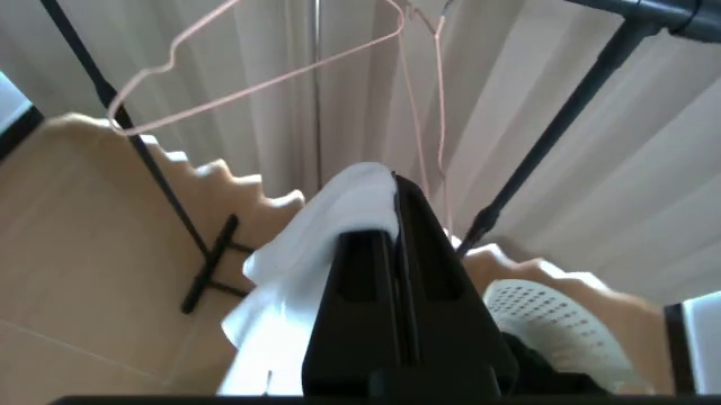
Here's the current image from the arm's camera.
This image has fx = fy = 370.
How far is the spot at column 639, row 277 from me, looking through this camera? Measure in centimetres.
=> About 132cm
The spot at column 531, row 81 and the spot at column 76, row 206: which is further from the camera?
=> The spot at column 76, row 206
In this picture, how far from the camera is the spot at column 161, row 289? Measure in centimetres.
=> About 131cm
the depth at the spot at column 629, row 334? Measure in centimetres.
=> About 134cm
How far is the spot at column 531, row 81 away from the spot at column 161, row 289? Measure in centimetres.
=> About 134cm
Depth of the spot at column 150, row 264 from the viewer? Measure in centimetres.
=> About 135cm
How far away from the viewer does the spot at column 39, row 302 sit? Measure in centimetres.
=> About 126cm
